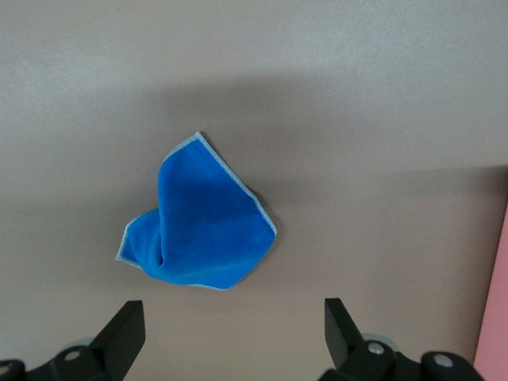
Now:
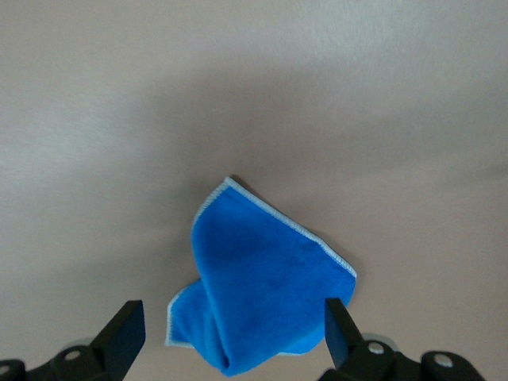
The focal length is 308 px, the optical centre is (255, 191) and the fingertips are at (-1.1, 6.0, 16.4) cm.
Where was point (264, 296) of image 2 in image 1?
[202, 224]
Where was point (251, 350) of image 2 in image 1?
[181, 257]
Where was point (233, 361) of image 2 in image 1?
[166, 260]
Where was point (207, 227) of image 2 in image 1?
[173, 166]
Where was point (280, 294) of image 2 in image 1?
[214, 226]
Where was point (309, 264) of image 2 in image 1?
[242, 212]
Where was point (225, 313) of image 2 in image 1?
[169, 227]
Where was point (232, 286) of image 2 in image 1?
[180, 211]
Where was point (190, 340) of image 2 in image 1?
[137, 257]
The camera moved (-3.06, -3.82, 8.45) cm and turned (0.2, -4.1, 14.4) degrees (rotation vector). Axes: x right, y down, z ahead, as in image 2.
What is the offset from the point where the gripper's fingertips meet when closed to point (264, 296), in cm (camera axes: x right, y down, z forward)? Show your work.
Same point in image 1: (202, 224)
Lens distortion: small
Corrected for the turn = (202, 224) rotated by (-0.2, 4.1, -14.4) degrees = (234, 234)
Shift in y = 234 - 296 = -62 px
Pixels from centre = 234 - 191 = 43 px
Depth = (focal length * move down - pixels from centre * move ahead) / shift = (308 * (-3.82) - 43 * 8.45) / (-62) = (-1176.56 - 363.35) / (-62) = -1539.91 / (-62) = 24.8 cm
Right of the camera = (x - centre x) * depth / focal length = (264 - 255) * 24.8 / 308 = 0.7 cm
Down from the camera = (y - centre y) * depth / focal length = (296 - 191) * 24.8 / 308 = 8.5 cm
Offset = (right, down, depth) - fingertips = (0.7, 8.5, 24.8) - (-1.1, 6.0, 16.4) = (1.8, 2.5, 8.4) cm
Would closing now pinch that exact spot? no
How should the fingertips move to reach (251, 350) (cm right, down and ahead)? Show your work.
Same point in image 1: (181, 257)
Lens distortion: small
Corrected for the turn = (181, 257) rotated by (-0.2, 4.1, -14.4) degrees = (222, 271)
Shift in y = 271 - 350 = -79 px
Pixels from centre = 271 - 191 = 80 px
Depth = (focal length * move down - pixels from centre * move ahead) / shift = (308 * (-3.82) - 80 * 8.45) / (-79) = (-1176.56 - 676) / (-79) = -1852.56 / (-79) = 23.5 cm
Right of the camera = (x - centre x) * depth / focal length = (251 - 255) * 23.5 / 308 = -0.3 cm
Down from the camera = (y - centre y) * depth / focal length = (350 - 191) * 23.5 / 308 = 12.1 cm
Offset = (right, down, depth) - fingertips = (-0.3, 12.1, 23.5) - (-1.1, 6.0, 16.4) = (0.8, 6.1, 7.1) cm
Would closing now pinch that exact spot? no
